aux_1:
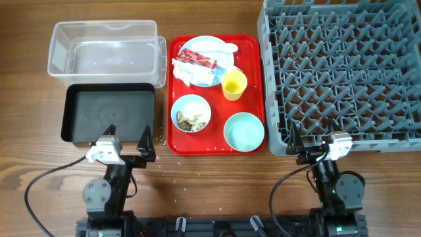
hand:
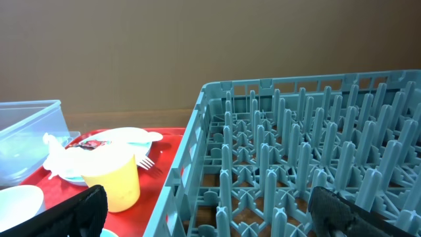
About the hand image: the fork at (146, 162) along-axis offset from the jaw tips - 245 millimetres.
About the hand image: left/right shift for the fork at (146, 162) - 114 millimetres left.
